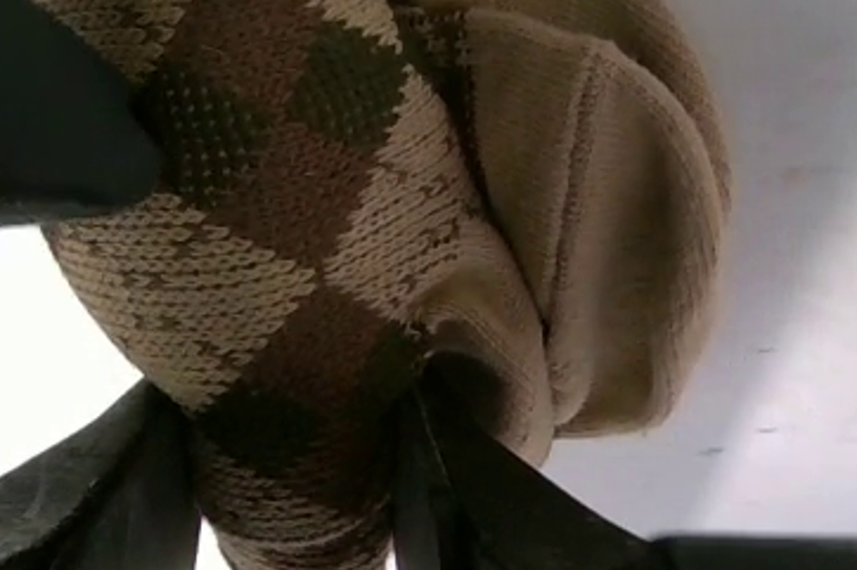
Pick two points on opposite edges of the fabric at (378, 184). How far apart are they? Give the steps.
Real size ≈ 7.7 cm
Edges: (109, 338), (670, 18)
Apparent size = √((670 - 109)² + (338 - 18)²) = 646 px
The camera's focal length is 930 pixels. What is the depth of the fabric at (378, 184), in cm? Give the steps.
Distance from the camera = focal length × real size / apparent size = 930 × 7.7 / 646 = 11.1 cm
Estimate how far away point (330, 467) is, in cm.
12.0
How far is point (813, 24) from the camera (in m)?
0.106
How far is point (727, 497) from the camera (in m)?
0.151
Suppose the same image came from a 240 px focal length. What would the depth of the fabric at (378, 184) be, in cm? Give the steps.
Distance from the camera = focal length × real size / apparent size = 240 × 7.7 / 646 = 2.9 cm
